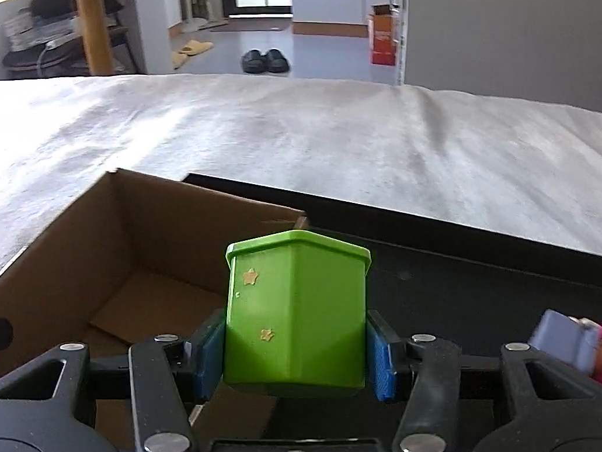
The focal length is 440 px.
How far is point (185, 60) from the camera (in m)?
2.338
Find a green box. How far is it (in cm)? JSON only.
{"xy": [296, 317], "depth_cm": 11.2}
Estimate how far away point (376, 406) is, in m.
0.246
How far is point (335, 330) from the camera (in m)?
0.116
